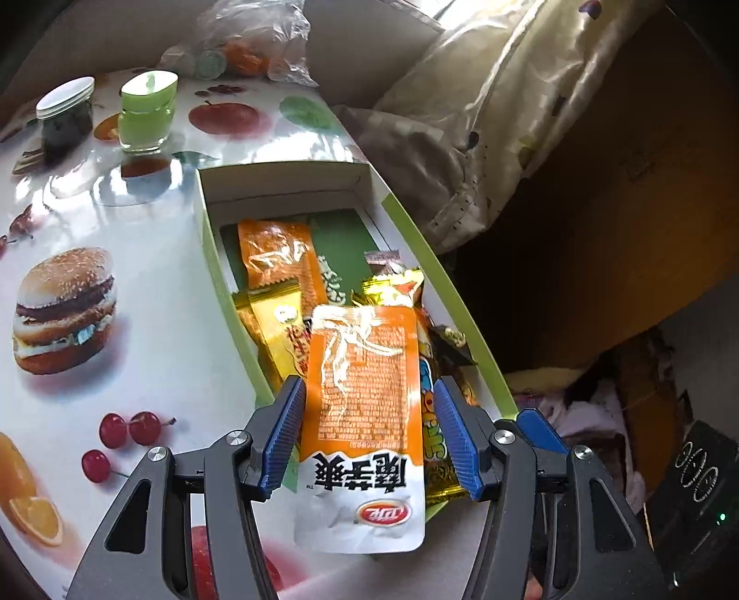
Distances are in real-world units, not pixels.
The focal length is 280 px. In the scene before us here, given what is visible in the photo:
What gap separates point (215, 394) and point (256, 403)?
0.077 ft

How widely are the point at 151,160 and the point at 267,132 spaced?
126mm

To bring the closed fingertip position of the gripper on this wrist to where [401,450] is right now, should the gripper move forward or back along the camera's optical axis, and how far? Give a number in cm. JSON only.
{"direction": "back", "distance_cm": 2.1}

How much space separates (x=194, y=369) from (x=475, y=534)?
0.223 meters

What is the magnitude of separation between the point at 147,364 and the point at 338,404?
0.107m

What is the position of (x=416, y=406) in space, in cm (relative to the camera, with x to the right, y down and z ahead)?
(2.2, 4.3, 12.1)

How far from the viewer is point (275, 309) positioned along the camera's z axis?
14.2 centimetres

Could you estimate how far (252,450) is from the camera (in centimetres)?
7.2

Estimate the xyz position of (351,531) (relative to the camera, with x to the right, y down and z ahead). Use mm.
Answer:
(-6, 89, 88)

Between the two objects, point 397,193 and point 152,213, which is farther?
point 397,193

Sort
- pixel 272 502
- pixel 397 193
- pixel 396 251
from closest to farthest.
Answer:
1. pixel 272 502
2. pixel 396 251
3. pixel 397 193

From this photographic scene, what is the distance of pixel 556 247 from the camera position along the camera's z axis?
0.671 meters

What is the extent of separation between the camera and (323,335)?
5.48 inches

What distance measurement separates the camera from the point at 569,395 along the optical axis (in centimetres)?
81.1

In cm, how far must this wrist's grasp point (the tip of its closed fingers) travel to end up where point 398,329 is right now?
3.3

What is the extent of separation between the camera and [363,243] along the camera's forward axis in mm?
227

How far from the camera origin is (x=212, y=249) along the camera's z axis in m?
0.132

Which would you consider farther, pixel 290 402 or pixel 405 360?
pixel 405 360

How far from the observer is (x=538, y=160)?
45.7 cm

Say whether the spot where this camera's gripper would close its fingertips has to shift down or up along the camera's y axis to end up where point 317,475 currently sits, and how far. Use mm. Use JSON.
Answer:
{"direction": "down", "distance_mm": 34}

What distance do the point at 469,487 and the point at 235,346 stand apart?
0.445 ft

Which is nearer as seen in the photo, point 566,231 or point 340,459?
point 340,459

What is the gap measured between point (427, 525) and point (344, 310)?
0.151 m

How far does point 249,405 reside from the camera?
138 millimetres

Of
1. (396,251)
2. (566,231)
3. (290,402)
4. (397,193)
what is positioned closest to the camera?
(290,402)

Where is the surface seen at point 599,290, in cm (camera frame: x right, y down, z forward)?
(65.3, -5.6, 59.9)

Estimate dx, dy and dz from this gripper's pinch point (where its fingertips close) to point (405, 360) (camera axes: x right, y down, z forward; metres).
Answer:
(0.019, -0.010, 0.004)
